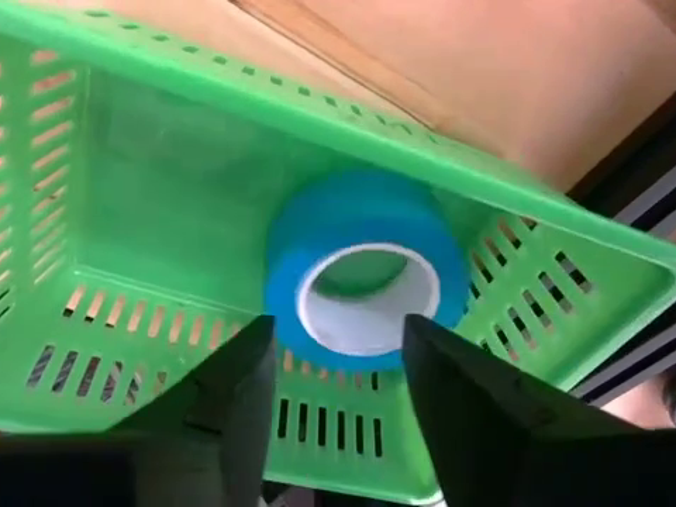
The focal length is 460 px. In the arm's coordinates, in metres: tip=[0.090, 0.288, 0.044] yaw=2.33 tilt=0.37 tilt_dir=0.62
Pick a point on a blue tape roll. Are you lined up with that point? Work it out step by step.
Blue tape roll: pixel (345, 331)
Going straight down, the gripper lands at: (343, 216)
Offset right in the picture ≈ 0.001 m
Offset up in the picture ≈ -0.023 m
Picture right, in the arm's axes = (cos(yaw), sin(yaw)) = (cos(2.33), sin(2.33)) = (-0.688, 0.725)
Picture up, in the arm's axes = (-sin(yaw), cos(yaw)) = (-0.725, -0.688)
Move = offset right × picture right + offset up × picture up = 0.001 × (-0.688, 0.725) + (-0.023) × (-0.725, -0.688) = (0.016, 0.017) m
Goal = tip + move = (0.090, 0.288) + (0.016, 0.017) = (0.106, 0.305) m
Distance to move = √(0.016² + 0.017²) = 0.023 m
Lined up (within 0.02 m)? 0.023 ≥ 0.02, so no
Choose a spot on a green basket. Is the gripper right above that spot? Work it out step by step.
Green basket: pixel (92, 168)
Going straight down, the gripper lands at: (343, 216)
Offset right in the picture ≈ -0.077 m
Offset up in the picture ≈ 0.015 m
Picture right, in the arm's axes = (cos(yaw), sin(yaw)) = (cos(2.33), sin(2.33)) = (-0.688, 0.725)
Picture up, in the arm's axes = (-sin(yaw), cos(yaw)) = (-0.725, -0.688)
Move = offset right × picture right + offset up × picture up = -0.077 × (-0.688, 0.725) + 0.015 × (-0.725, -0.688) = (0.042, -0.066) m
Goal = tip + move = (0.090, 0.288) + (0.042, -0.066) = (0.132, 0.222) m
Distance to move = √(0.042² + (-0.066)²) = 0.078 m
Lined up (within 0.02 m)? 0.078 ≥ 0.02, so no
